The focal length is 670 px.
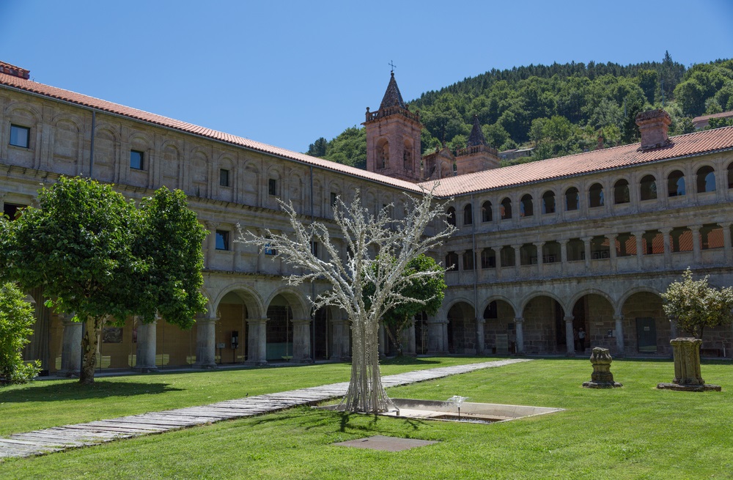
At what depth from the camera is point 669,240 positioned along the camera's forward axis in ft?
118

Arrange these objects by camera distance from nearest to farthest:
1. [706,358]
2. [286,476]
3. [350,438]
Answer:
[286,476], [350,438], [706,358]

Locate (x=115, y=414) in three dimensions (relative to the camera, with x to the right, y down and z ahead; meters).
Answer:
(-5.12, 3.56, 13.59)

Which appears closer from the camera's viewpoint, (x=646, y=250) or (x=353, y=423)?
(x=353, y=423)

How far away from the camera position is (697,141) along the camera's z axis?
121 ft

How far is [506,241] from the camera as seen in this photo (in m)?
42.0

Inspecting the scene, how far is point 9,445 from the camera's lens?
32.1 feet

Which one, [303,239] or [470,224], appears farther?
[470,224]

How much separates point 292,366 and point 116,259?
48.6ft

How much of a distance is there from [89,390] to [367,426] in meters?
10.8

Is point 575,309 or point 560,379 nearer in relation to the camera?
point 560,379

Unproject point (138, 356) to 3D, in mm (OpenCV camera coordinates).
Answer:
(-9812, 5025, 28750)

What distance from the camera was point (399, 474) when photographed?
7539 millimetres

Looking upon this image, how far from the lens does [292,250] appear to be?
44.2 ft

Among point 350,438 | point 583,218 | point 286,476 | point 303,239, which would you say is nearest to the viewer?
point 286,476

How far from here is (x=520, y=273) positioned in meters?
41.3

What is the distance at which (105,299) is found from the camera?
762 inches

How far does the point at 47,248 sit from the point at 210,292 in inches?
525

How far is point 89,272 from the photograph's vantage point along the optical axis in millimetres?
18547

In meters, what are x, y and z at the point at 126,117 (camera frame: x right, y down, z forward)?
(-10.46, -5.33, 29.06)

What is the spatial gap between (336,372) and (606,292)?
1932 centimetres

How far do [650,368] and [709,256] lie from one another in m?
13.6

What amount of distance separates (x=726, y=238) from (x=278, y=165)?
925 inches
